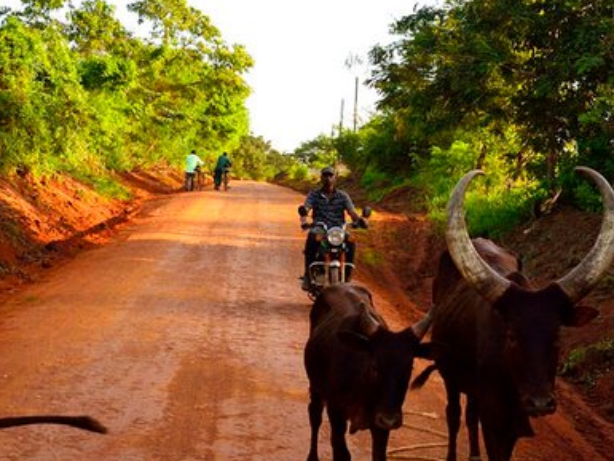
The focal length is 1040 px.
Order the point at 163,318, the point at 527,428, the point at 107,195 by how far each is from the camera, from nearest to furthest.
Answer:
the point at 527,428 → the point at 163,318 → the point at 107,195

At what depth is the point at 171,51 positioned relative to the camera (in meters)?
47.6

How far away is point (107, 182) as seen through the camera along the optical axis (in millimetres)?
32087

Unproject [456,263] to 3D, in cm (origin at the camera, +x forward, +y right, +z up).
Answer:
(584, 85, -19)

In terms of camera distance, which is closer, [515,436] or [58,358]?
[515,436]

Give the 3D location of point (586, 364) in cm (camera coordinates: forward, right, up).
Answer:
(1093, 299, -143)

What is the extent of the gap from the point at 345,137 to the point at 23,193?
25711mm

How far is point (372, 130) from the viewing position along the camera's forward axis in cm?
4045

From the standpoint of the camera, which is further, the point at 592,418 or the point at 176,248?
the point at 176,248

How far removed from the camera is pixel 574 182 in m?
17.1

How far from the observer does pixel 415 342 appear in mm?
5563

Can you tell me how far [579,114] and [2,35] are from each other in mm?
11342

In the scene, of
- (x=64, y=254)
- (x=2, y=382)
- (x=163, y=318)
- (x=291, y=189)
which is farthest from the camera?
(x=291, y=189)

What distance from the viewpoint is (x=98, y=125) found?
82.2ft

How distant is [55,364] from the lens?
943 cm

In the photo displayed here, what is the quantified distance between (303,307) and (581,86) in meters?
6.53

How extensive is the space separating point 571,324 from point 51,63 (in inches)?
740

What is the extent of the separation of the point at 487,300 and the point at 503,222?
13311 millimetres

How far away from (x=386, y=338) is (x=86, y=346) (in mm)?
5342

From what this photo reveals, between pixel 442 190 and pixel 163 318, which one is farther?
pixel 442 190

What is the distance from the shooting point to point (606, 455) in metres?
8.17

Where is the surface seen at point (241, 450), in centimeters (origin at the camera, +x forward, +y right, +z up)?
(724, -45, -153)

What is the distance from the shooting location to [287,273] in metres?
16.5
